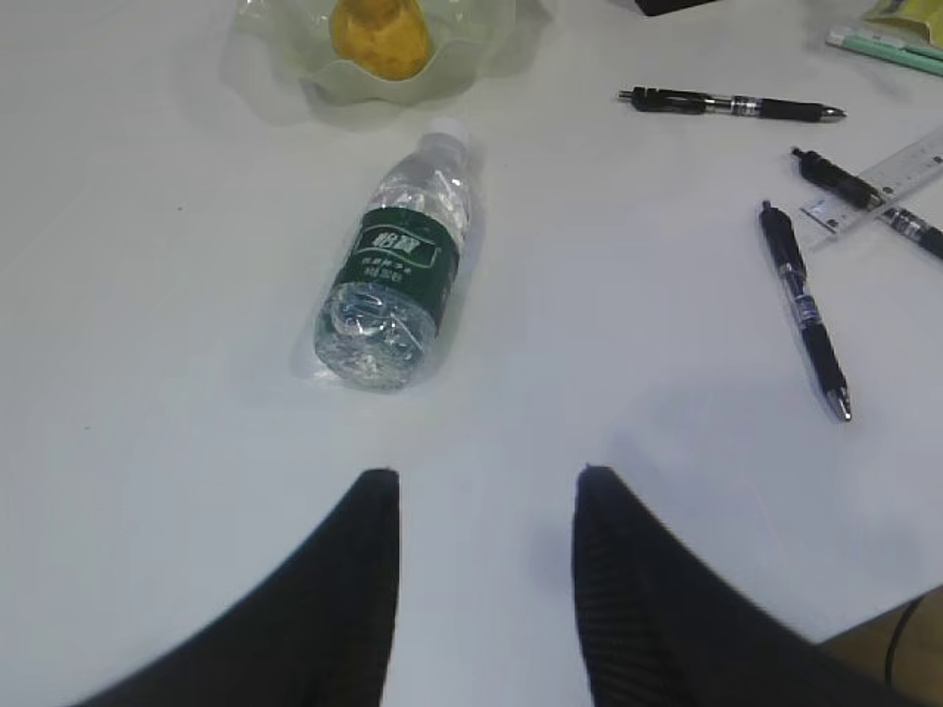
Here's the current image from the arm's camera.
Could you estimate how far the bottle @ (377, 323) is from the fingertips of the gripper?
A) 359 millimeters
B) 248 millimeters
B

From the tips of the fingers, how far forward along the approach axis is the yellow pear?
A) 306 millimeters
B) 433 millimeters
B

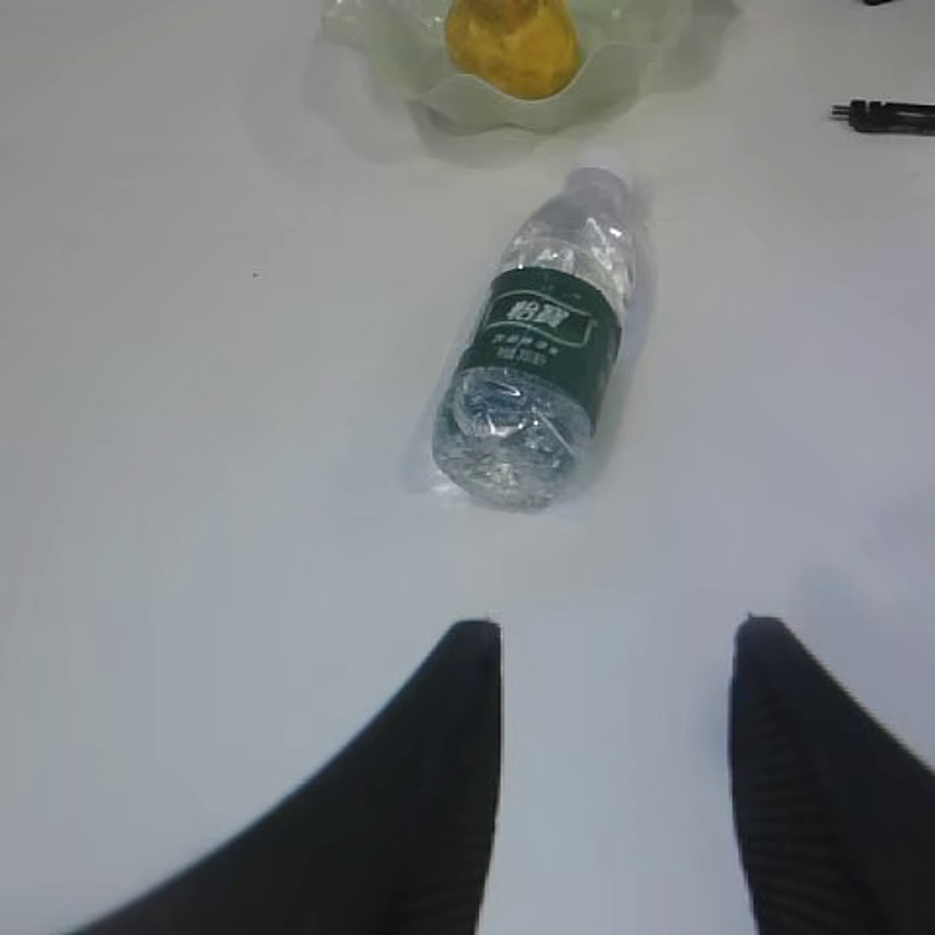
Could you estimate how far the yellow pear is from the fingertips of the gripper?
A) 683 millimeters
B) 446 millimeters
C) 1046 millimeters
B

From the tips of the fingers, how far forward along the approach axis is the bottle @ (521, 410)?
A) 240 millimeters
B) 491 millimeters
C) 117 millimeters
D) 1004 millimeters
A

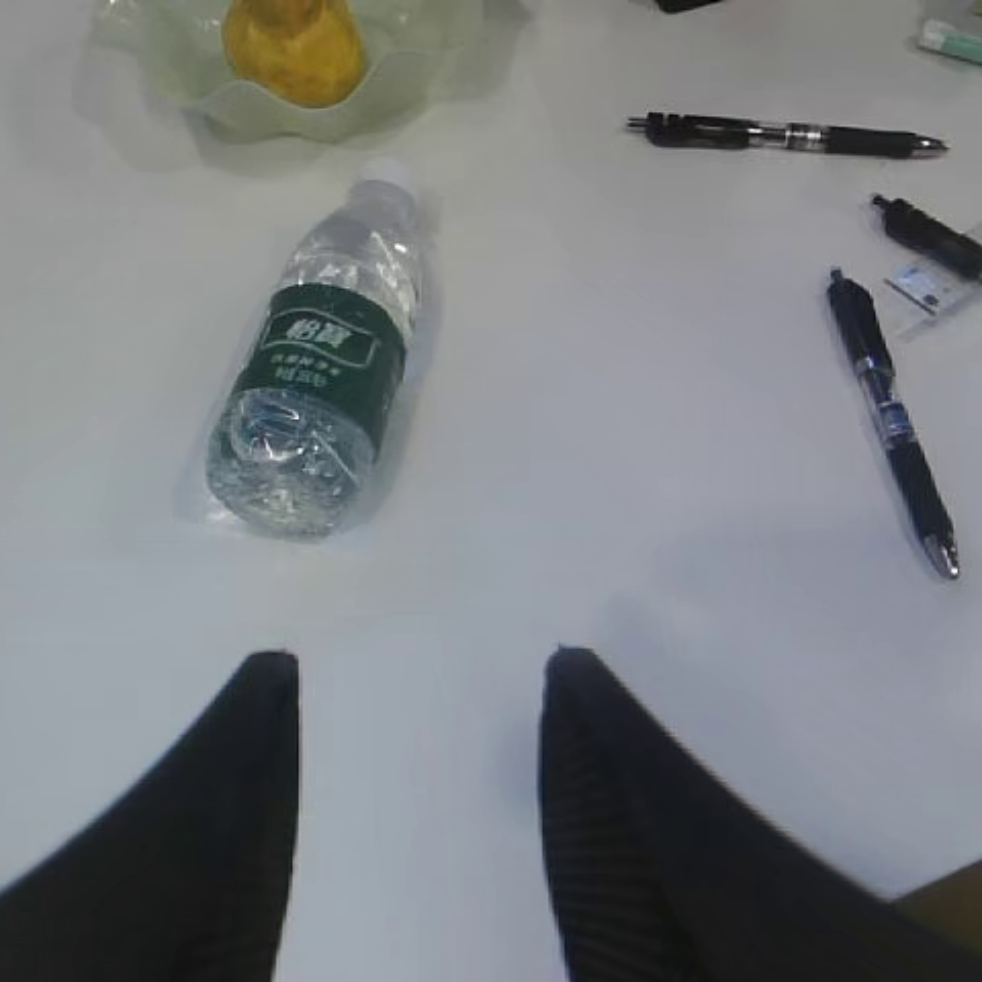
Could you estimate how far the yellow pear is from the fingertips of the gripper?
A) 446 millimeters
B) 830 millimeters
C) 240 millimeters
A

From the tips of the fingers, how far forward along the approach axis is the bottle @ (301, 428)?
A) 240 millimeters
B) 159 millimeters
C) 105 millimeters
A

